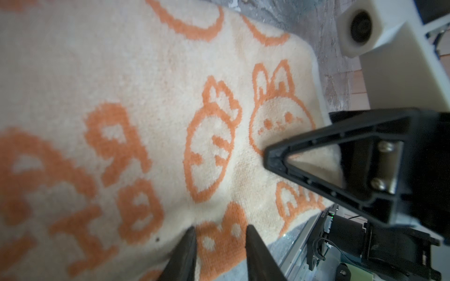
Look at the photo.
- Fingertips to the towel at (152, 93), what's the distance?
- Approximately 0.082 metres
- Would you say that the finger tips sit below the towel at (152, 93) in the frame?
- Yes
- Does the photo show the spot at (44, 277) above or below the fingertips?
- Below
